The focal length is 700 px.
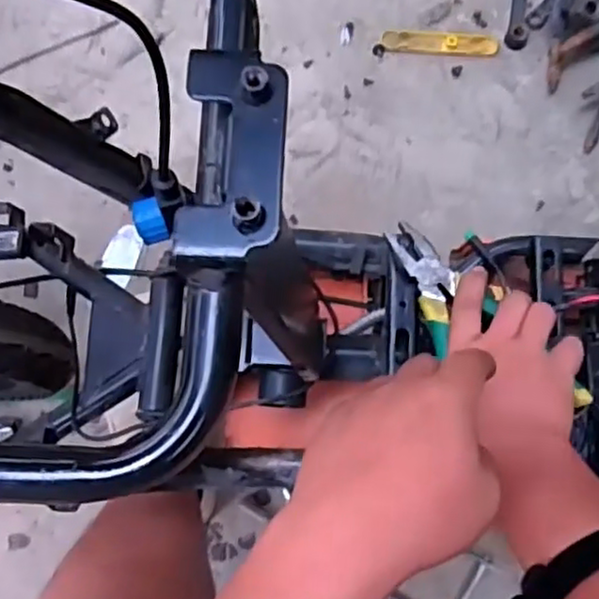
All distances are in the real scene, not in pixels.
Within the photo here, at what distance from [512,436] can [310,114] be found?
0.61 meters

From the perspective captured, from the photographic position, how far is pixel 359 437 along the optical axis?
12.04 inches

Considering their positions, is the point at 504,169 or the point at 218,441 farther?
the point at 504,169

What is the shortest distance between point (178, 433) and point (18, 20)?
0.94 metres

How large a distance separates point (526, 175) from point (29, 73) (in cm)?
66.7

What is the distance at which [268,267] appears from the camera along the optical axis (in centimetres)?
56.4

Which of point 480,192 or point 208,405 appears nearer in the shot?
point 208,405

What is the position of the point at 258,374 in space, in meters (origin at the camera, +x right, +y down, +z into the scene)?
(-0.033, 0.062, 0.556)

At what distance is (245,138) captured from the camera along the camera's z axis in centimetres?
22.4

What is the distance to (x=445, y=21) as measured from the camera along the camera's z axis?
3.155 ft

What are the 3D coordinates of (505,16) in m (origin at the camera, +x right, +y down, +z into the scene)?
(0.280, -0.381, 0.961)

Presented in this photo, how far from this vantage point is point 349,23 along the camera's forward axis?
0.96 meters

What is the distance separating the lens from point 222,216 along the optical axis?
21.7cm

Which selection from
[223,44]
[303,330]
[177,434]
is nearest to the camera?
[177,434]

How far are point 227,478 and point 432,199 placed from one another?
0.51 meters

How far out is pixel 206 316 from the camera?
22.9cm

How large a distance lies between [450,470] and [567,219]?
701 mm

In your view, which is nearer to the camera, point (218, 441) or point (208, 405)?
point (208, 405)

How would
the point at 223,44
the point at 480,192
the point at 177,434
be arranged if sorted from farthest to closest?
the point at 480,192, the point at 223,44, the point at 177,434

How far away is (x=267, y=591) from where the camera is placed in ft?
0.86

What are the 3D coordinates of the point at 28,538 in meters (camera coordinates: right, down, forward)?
(-0.327, 0.291, 0.831)

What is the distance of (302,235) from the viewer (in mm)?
621

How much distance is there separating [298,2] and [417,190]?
0.31 meters
